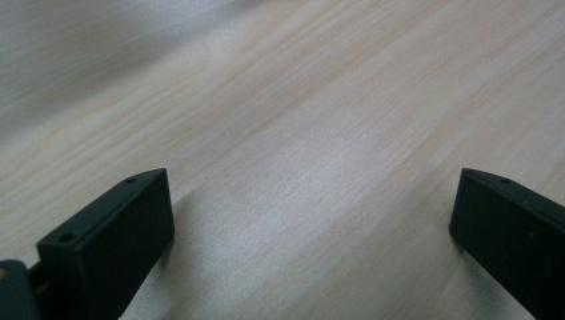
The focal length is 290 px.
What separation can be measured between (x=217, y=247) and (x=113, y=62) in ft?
0.377

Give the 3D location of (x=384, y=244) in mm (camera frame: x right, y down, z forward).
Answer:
(40, 33, 110)

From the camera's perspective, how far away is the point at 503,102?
14.1 centimetres

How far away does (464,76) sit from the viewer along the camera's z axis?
14.9 cm

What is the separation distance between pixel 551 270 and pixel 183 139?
0.129 metres

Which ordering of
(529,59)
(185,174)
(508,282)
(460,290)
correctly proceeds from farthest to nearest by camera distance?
1. (529,59)
2. (185,174)
3. (460,290)
4. (508,282)

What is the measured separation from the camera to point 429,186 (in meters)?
0.121

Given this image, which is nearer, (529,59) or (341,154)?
(341,154)

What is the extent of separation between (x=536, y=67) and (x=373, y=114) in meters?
0.096

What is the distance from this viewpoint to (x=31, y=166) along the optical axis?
5.02 inches

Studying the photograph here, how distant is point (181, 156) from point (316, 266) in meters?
0.073

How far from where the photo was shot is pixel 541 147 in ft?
0.421

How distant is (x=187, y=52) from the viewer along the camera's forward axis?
156mm

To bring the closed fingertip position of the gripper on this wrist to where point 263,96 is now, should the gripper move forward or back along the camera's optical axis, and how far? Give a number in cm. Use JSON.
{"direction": "forward", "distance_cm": 3.1}

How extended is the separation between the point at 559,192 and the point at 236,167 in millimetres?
135

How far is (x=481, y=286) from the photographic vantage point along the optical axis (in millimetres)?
97

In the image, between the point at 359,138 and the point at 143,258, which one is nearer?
the point at 143,258

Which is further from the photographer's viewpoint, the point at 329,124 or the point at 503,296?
the point at 329,124

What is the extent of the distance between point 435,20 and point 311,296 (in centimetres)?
16.7

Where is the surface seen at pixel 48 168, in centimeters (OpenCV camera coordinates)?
(-10.3, 0.4, 12.7)

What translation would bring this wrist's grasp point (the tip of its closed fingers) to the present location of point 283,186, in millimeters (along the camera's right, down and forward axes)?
(-10, 5, 10)

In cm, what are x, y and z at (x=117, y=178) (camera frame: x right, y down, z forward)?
(-7.0, 0.8, 12.3)

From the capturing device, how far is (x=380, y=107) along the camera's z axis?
5.52 inches

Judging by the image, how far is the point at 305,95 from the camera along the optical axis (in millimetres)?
144

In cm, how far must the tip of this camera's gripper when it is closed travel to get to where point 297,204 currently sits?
1.4

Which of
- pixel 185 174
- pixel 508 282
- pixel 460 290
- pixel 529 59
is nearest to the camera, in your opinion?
pixel 508 282

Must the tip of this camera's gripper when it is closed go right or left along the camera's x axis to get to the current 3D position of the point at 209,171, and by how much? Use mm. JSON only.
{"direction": "left", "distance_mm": 42}
